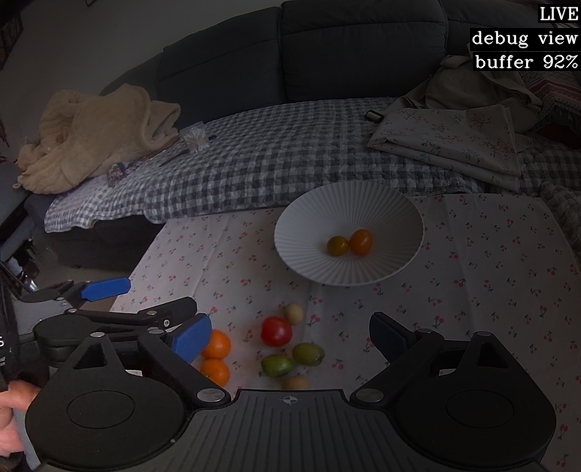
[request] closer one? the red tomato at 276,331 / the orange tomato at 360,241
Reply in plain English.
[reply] Comparing the red tomato at 276,331 and the orange tomato at 360,241, the smaller distance from the camera belongs to the red tomato.
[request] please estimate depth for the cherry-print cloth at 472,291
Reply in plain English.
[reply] The cherry-print cloth at 472,291 appears at a camera distance of 291 mm.
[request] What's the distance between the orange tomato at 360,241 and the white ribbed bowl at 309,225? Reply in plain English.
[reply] The orange tomato at 360,241 and the white ribbed bowl at 309,225 sit about 90 mm from each other.
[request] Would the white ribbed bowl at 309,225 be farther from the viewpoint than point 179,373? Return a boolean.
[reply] True
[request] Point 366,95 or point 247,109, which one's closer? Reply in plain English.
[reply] Depth-wise, of point 247,109 and point 366,95, the nearer is point 366,95.
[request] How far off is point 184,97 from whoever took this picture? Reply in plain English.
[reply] Point 184,97 has a depth from the camera of 937 mm.
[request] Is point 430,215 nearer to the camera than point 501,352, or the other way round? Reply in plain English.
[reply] Looking at point 501,352 and point 430,215, what sits nearer the lens is point 501,352.
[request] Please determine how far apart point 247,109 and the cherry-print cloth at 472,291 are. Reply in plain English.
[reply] Point 247,109 and the cherry-print cloth at 472,291 sit about 932 mm from each other.
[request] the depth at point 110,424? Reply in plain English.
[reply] Point 110,424 lies at roughly 39 mm from the camera.
